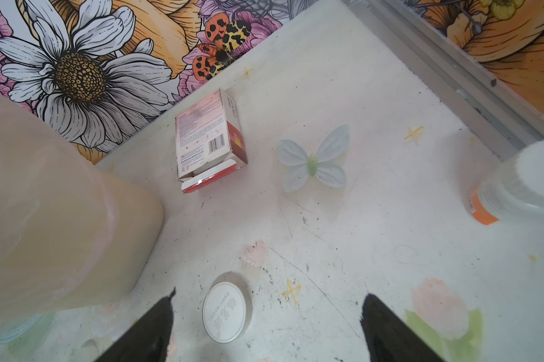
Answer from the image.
1. Question for the scene: gripper goes 4.8 cm ahead in its facing direction — is the round white lid seen at (224, 312) still beyond it? Return a boolean.
True
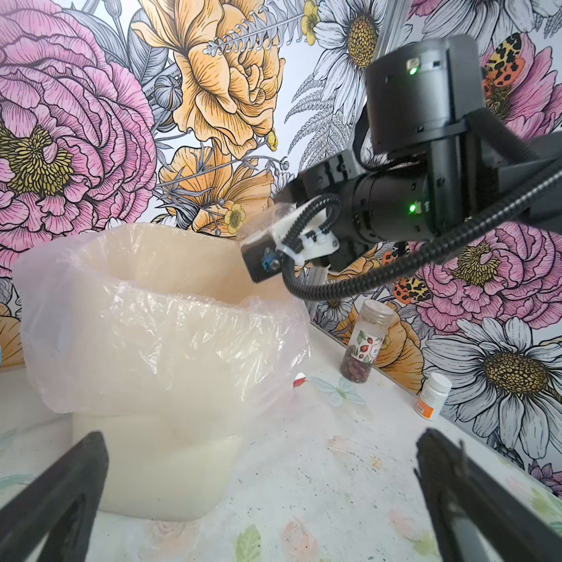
2. Question for the scene: gripper goes 6 cm ahead in its facing direction — is the cream plastic-lined bin seen at (165, 348) still beyond it? Return a boolean.
True
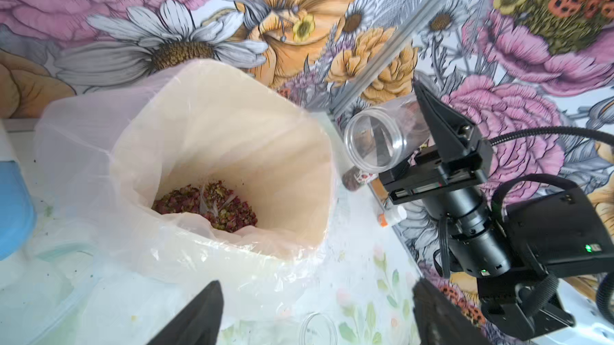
3. Question for the scene: gripper goes 15 cm ahead in its facing direction — is the thin plastic bag seen at (199, 137) still beyond it? Return a boolean.
True
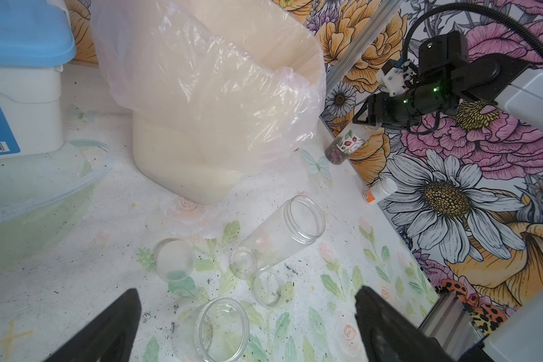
4. Question for the scene: gripper goes 11 cm ahead in its facing direction — is the thin plastic bag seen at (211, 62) still beyond it? Return a boolean.
True
